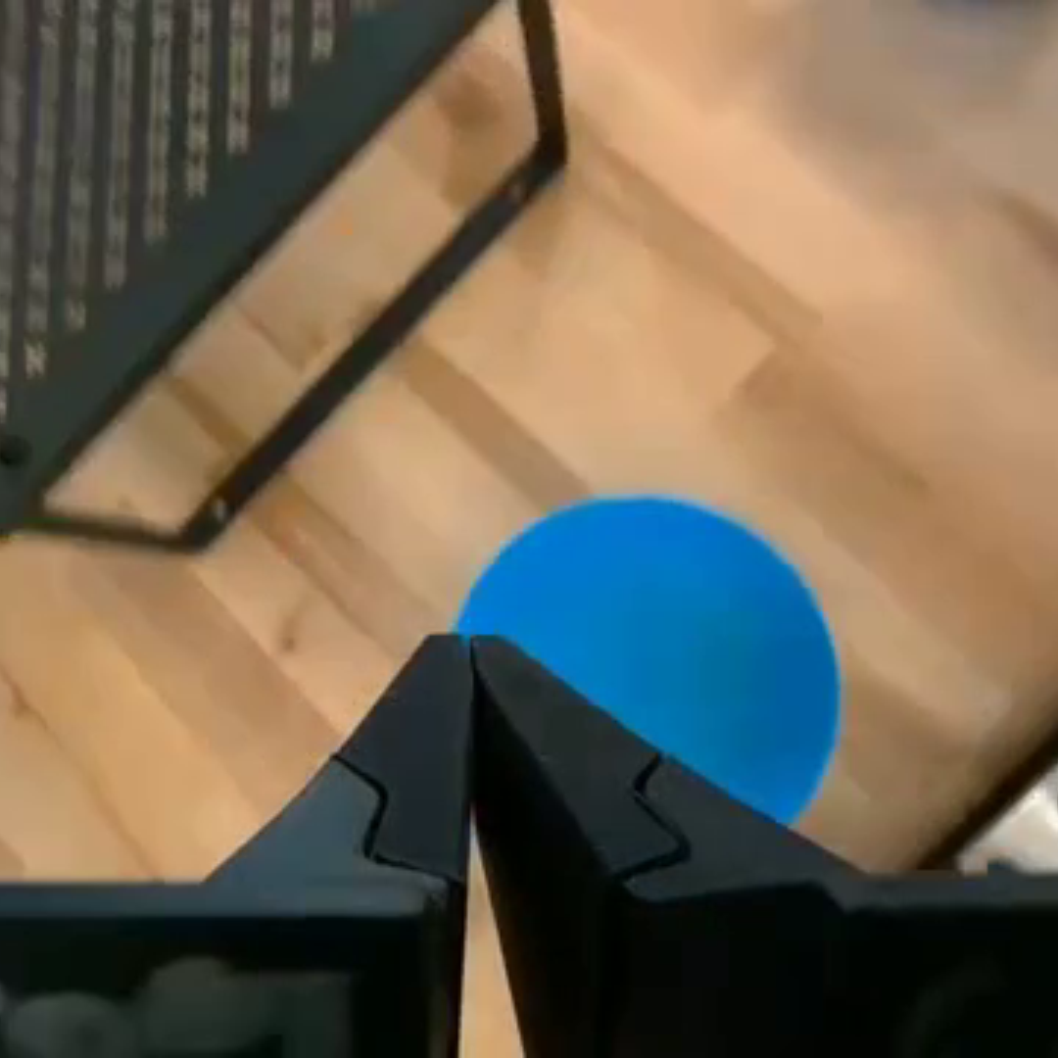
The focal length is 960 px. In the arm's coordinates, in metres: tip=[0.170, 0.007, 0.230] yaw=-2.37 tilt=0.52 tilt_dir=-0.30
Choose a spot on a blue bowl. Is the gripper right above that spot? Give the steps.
Blue bowl: at (680, 653)
Spot straight below the gripper: (606, 639)
Gap right in the picture ≈ 0.026 m
Gap up in the picture ≈ -0.005 m
Picture right, in the arm's axes = (cos(yaw), sin(yaw)) = (cos(-2.37), sin(-2.37)) = (-0.717, -0.697)
Picture up, in the arm's axes = (-sin(yaw), cos(yaw)) = (0.697, -0.717)
Move = gap right × picture right + gap up × picture up = 0.026 × (-0.717, -0.697) + (-0.005) × (0.697, -0.717) = (-0.022, -0.015) m
Target = tip + move = (0.170, 0.007) + (-0.022, -0.015) = (0.148, -0.008) m
Distance to move = √((-0.022)² + (-0.015)²) = 0.027 m
Lined up (within 0.02 m)? 0.027 ≥ 0.02, so no
